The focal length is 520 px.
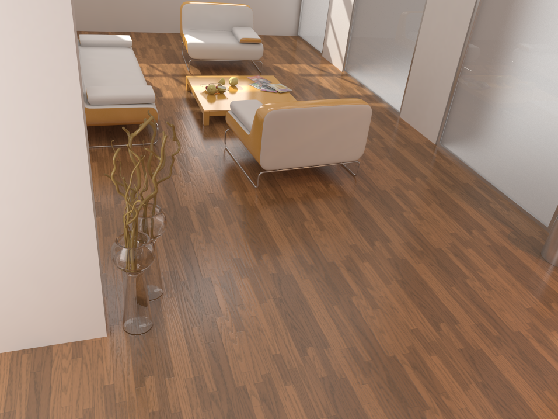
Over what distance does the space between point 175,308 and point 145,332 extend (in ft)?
0.77

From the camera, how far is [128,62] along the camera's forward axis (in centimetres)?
513

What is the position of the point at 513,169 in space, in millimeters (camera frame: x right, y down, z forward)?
(1886, -319, 4150)

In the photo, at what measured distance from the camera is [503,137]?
4230mm

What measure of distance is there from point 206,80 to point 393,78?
6.73 ft

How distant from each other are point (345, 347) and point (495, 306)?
3.41 feet

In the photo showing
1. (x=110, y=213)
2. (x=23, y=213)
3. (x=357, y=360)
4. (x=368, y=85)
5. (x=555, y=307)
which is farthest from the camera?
(x=368, y=85)

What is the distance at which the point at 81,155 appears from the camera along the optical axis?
80.7 inches

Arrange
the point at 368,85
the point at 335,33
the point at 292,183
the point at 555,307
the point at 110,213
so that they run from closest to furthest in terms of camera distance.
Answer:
the point at 555,307
the point at 110,213
the point at 292,183
the point at 368,85
the point at 335,33

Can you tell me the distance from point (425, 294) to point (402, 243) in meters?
0.52

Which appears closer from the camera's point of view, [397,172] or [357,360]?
[357,360]

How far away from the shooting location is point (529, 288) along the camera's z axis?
325 cm

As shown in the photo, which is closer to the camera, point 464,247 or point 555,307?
point 555,307

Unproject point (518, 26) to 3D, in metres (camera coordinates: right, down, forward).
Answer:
(1.84, -1.41, 3.99)

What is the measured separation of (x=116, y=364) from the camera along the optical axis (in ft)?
8.02

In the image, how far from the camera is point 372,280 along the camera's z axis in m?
3.17

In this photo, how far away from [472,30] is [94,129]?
342 centimetres

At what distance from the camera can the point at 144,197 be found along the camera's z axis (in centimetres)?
373

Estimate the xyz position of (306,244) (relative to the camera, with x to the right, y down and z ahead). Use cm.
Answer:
(18, 23, 343)

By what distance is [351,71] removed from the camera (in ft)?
21.8

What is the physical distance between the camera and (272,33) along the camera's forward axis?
26.7 feet

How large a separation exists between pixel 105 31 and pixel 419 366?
21.6 ft

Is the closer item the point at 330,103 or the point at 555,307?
the point at 555,307
